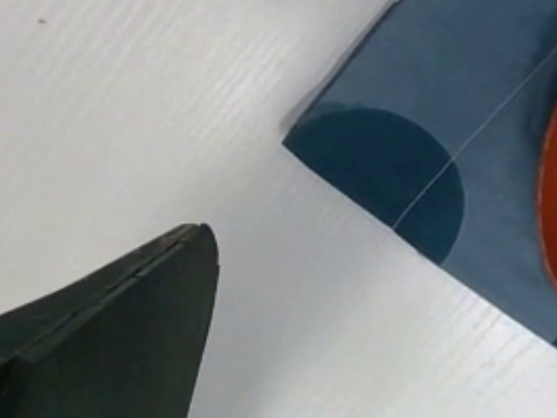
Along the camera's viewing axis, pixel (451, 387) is 31.8 centimeters out.
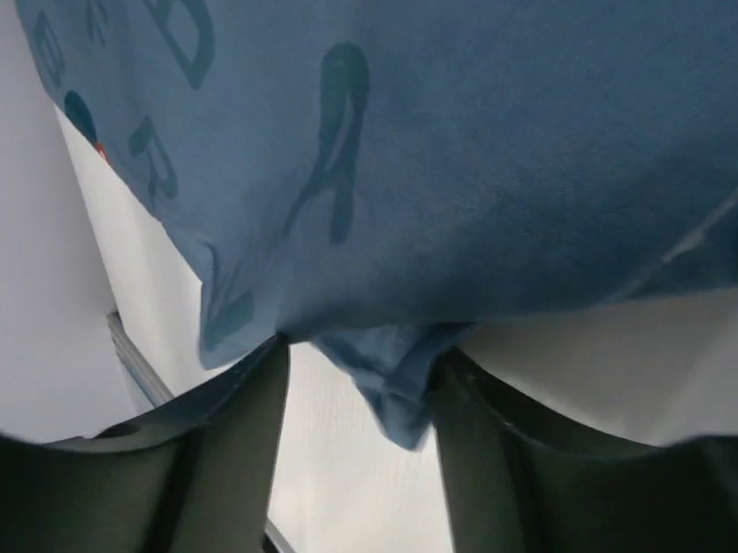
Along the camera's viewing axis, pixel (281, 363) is 13.9 centimeters out.
